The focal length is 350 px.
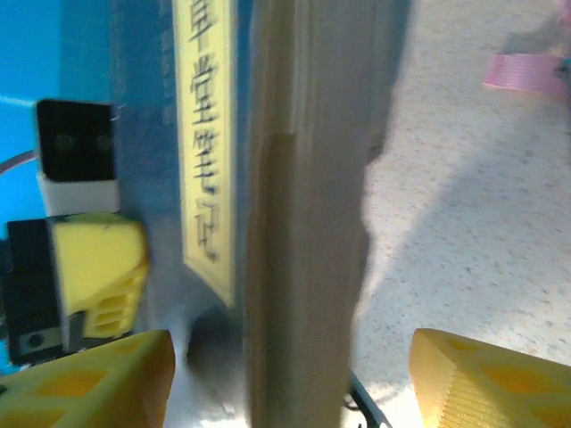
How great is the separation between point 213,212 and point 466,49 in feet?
1.156

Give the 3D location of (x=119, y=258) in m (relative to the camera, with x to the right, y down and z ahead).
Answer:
(-0.056, 0.014, 0.118)

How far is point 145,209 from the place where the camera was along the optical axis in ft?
0.392

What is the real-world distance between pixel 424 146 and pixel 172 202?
0.330 m

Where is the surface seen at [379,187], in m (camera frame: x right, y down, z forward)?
(0.114, -0.037, 0.430)

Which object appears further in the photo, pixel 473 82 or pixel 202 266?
pixel 473 82

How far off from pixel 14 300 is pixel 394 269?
0.337 m

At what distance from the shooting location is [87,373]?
0.071m

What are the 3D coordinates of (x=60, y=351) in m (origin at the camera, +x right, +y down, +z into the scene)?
(-0.107, 0.063, 0.162)

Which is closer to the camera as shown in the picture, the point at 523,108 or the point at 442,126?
the point at 523,108

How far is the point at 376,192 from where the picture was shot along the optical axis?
1.420 feet

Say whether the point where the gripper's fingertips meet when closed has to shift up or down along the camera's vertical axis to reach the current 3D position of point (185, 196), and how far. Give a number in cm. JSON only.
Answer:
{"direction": "up", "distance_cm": 4.0}

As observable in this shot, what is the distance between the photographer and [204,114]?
7.4 cm

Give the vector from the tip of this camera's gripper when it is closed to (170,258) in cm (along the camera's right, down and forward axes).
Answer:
(-3.5, -2.3, 0.9)

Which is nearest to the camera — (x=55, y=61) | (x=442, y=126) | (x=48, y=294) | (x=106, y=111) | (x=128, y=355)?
(x=128, y=355)

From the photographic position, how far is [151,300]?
0.123 metres

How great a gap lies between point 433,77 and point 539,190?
172 millimetres

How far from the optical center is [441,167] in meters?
0.343

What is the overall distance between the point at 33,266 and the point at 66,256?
0.058 m

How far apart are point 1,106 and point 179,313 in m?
0.569

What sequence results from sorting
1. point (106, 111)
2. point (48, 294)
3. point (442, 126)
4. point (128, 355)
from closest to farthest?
point (128, 355) → point (48, 294) → point (106, 111) → point (442, 126)

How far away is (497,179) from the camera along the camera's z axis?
286mm

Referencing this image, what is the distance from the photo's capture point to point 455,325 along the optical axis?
1.010 feet

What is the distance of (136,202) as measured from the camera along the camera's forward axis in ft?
0.422

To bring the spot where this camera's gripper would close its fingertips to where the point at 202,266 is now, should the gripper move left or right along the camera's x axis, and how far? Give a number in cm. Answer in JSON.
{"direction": "left", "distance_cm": 2.1}

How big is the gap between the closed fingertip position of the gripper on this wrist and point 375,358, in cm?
35.0

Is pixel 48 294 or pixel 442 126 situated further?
pixel 442 126
